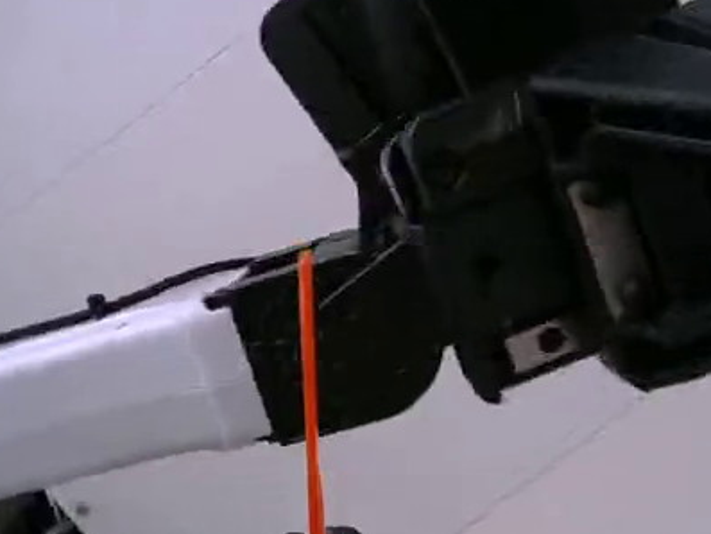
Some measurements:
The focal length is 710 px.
Is the surface at <81, 119> nearer to the camera than the surface at <142, 318>, or the other way round? The surface at <142, 318>
What is the distance between the camera and the surface at <591, 269>? 13.6 centimeters
Measure how far the surface at <42, 6> and the surface at <81, 119> are from each other. 12.4 centimeters
How far away from the viewer does the surface at <165, 502> sit? 79.8 centimeters
Depth estimate for the surface at <42, 6>, please. 75.0 centimeters
